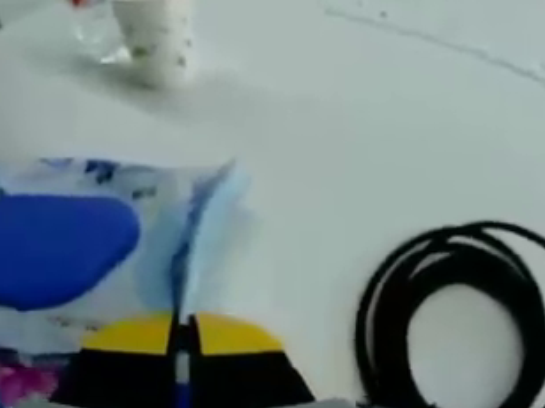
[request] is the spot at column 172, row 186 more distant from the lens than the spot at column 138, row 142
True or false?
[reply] False.
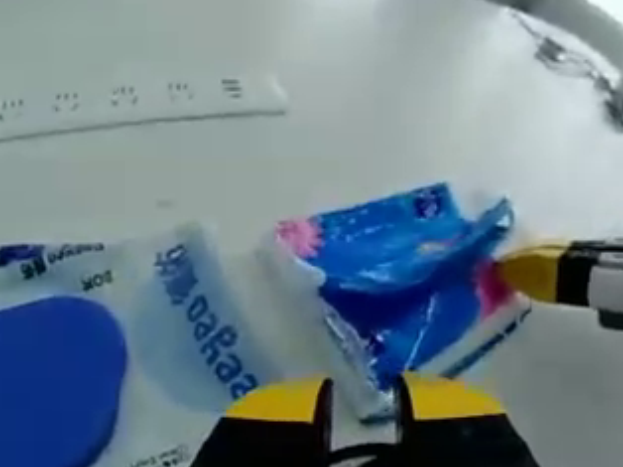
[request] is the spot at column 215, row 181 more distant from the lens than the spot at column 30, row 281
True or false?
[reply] True.
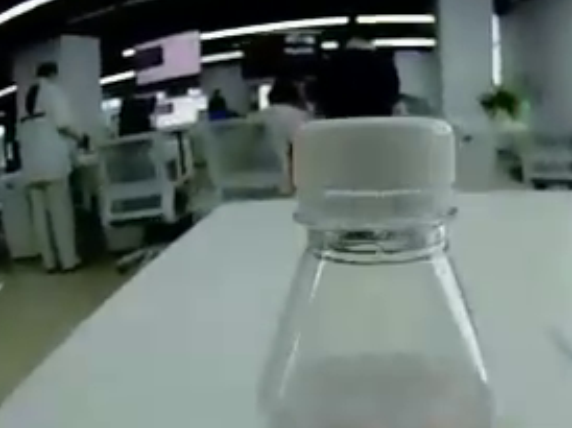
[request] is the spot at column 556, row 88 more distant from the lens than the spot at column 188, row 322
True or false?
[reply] True.
